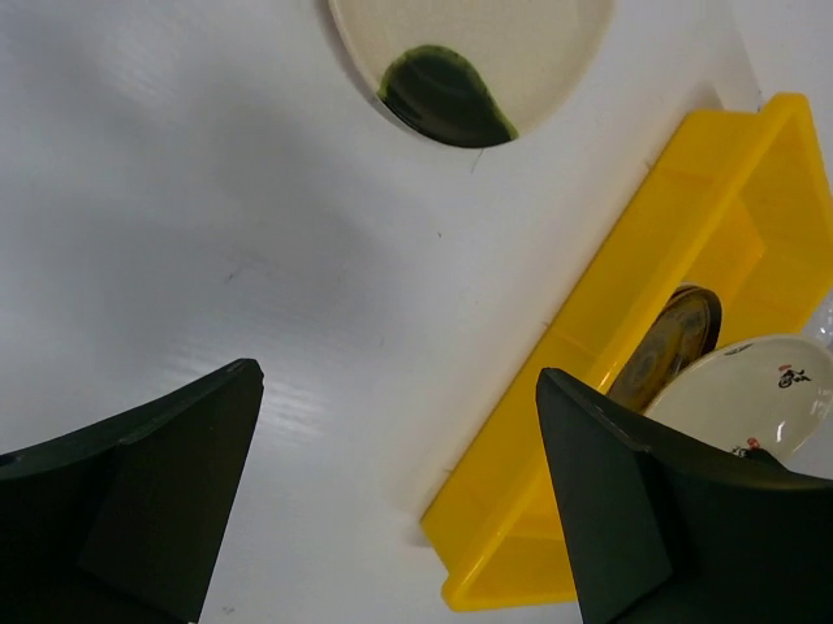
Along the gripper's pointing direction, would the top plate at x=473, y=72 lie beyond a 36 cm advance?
no
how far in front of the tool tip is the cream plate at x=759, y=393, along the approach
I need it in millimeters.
In the gripper's forward direction, the gap from the tips to the cream plate at x=759, y=393 measures 110 mm.
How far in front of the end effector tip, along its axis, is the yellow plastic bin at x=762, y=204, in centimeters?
The axial distance from the jaws to the yellow plastic bin at x=762, y=204 is 24.2 cm.
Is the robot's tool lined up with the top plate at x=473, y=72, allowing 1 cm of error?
no
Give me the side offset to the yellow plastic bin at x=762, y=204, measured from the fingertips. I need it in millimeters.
With respect to the gripper tips, the lateral displacement of the yellow plastic bin at x=762, y=204 is 276 mm to the right.
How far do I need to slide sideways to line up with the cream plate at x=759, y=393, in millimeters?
Taken left-right from the claw, the cream plate at x=759, y=393 is located 253 mm to the right.
